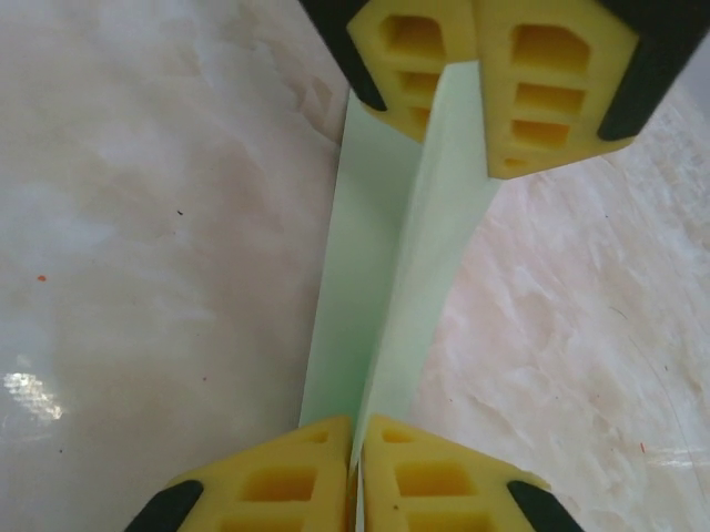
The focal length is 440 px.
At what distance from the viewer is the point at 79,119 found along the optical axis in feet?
0.36

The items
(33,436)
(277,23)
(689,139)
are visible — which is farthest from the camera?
(689,139)

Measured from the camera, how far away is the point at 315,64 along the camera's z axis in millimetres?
164

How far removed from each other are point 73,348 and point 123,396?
0.01m

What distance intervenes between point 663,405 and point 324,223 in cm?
19.4

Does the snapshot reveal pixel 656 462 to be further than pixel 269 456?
Yes

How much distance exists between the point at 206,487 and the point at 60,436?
4.4 cm

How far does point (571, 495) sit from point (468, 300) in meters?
0.08

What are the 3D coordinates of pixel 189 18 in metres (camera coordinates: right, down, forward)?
(-0.054, -0.082, 0.140)

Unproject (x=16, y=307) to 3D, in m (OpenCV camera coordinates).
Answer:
(-0.070, 0.008, 0.089)

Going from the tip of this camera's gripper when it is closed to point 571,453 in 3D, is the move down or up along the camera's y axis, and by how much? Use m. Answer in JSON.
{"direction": "down", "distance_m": 0.034}

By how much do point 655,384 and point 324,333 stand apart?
0.609ft

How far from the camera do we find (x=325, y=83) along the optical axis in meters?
0.16

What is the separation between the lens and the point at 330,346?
12.3 cm

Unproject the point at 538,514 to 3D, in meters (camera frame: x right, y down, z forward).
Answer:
(0.023, 0.031, 0.055)

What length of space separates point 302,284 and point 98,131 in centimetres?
6.7

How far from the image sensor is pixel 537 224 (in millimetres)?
208

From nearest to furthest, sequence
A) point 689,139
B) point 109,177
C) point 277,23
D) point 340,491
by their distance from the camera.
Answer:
point 340,491 → point 109,177 → point 277,23 → point 689,139

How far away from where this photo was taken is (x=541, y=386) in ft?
0.55

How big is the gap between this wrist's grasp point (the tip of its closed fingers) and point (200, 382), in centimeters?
4.0

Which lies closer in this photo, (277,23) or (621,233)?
(277,23)

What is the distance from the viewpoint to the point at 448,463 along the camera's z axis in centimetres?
6.9

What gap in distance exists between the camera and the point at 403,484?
0.07 m

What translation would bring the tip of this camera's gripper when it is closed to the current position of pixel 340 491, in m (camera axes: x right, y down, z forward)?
(-0.003, -0.004, -0.032)

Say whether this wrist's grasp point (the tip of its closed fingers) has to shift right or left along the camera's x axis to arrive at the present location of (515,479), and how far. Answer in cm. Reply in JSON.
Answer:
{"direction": "right", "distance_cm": 2.3}

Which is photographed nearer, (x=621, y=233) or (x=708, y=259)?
(x=621, y=233)

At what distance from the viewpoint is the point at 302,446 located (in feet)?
0.24
